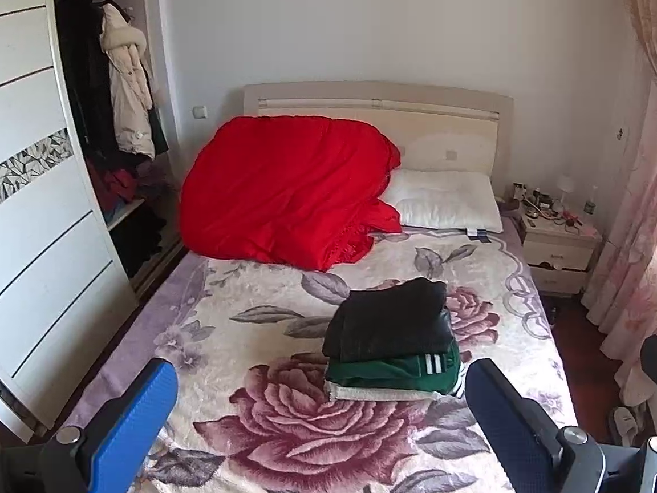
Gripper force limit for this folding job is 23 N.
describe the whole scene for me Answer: It's a bedroom with a double bed in the middle, covered in a floral sheet with a bundled quilt, a pillow and a small stack of folded clothes on it. A wardrobe with clothes hanging inside stands on the left, and a cluttered nightstand and curtain are on the right. Two gripper jaws show at the bottom edge.
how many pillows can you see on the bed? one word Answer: One
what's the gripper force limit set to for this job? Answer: The gripper force limit is 23 N.
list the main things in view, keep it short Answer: bed, quilt, pillow, folded clothes, wardrobe, coat, nightstand, curtain, gripper jaws
Grasp planning: width of the red quilt at (285, 195) (m)? Answer: Around 0.91 m.
camera to the red quilt at (285, 195) distance pls
(Unit: m) Answer: Around 1.37 m.
